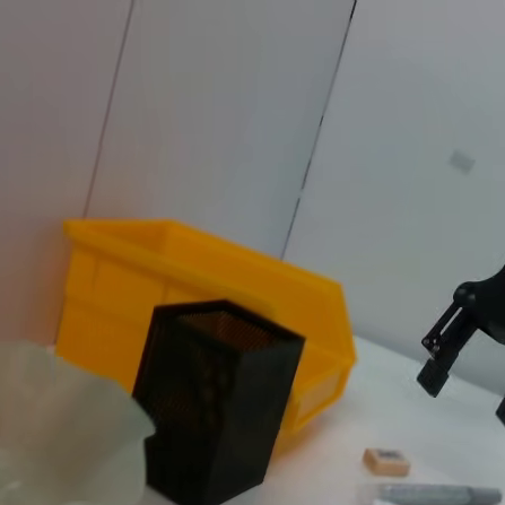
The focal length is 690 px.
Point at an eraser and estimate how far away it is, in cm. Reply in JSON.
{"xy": [384, 462], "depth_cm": 53.5}
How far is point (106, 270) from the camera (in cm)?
52.2
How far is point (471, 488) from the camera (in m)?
0.54
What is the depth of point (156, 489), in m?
0.43
